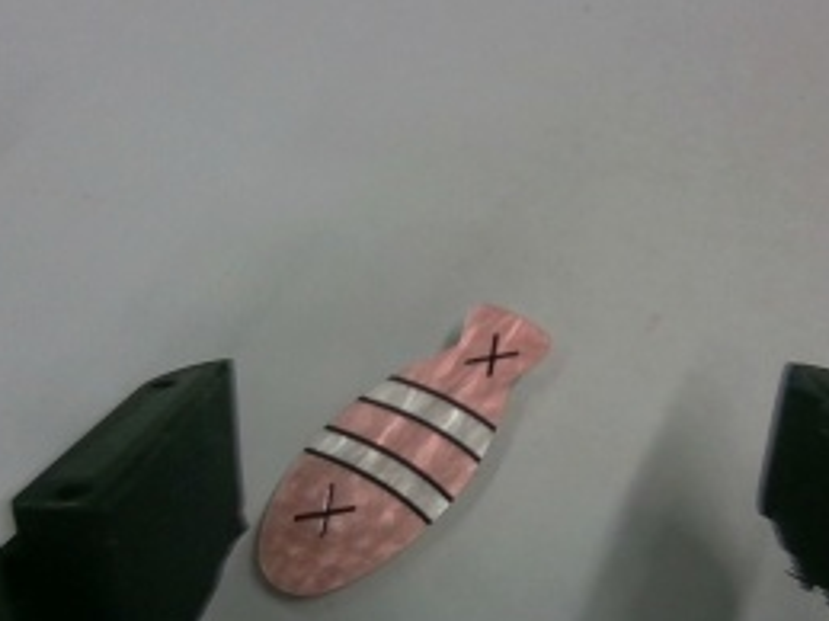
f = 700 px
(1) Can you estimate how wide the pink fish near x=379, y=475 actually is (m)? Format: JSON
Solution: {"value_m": 0.023}
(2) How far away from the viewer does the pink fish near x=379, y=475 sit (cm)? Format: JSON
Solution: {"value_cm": 11.1}
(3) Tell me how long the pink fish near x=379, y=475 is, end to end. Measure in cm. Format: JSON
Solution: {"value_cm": 6.2}
